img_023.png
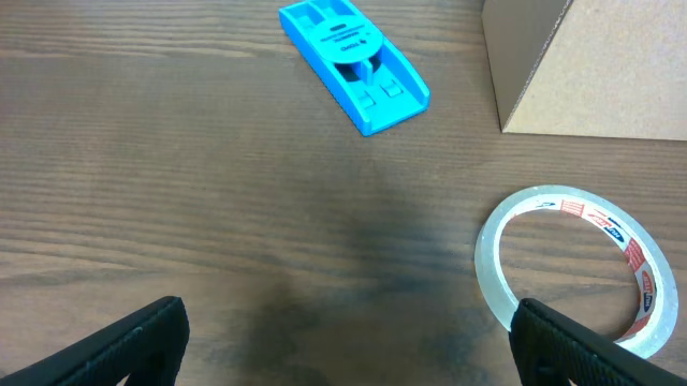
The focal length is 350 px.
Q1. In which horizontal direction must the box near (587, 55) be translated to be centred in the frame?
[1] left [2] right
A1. 1

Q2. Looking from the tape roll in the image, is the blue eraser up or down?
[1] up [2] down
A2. 1

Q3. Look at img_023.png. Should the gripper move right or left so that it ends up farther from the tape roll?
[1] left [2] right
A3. 1

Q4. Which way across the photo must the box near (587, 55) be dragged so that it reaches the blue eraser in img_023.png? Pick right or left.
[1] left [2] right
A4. 1

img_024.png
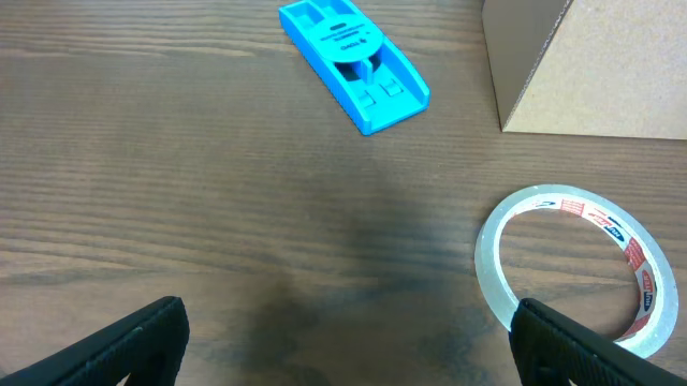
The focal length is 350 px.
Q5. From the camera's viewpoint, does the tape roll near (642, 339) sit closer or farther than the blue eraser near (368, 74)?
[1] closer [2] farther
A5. 1

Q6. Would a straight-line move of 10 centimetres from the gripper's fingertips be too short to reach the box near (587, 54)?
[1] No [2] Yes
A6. 2

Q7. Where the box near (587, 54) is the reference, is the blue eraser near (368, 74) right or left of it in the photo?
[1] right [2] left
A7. 2

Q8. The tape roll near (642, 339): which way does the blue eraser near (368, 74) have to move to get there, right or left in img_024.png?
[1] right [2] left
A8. 1

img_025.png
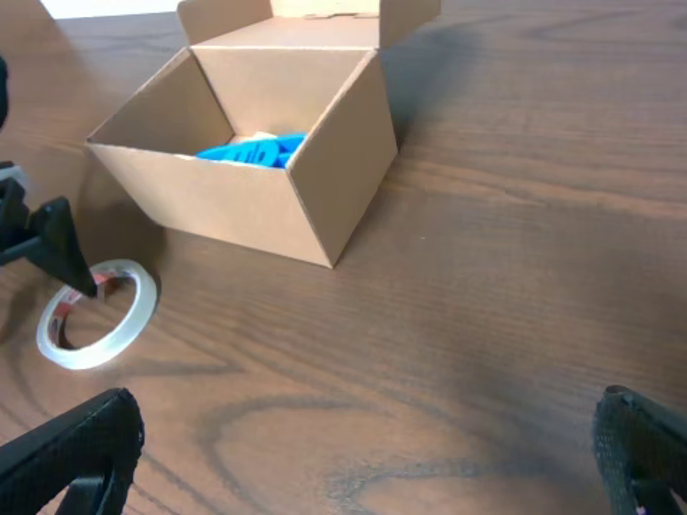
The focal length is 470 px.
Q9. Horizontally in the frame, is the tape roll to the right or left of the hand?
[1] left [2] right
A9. 1

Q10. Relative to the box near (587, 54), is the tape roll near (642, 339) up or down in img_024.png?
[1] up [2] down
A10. 2

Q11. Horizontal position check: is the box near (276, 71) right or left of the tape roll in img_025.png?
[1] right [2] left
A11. 1

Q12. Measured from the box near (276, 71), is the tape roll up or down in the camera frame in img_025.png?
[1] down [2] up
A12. 1

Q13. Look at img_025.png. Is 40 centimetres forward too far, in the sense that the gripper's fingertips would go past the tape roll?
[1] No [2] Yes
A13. 2

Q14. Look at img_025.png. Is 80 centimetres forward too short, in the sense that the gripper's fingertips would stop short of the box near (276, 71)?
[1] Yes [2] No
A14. 2

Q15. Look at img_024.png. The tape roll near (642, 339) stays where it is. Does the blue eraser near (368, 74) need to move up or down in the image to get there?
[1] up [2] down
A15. 2

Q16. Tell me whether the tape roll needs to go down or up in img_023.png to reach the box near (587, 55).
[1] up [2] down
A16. 1

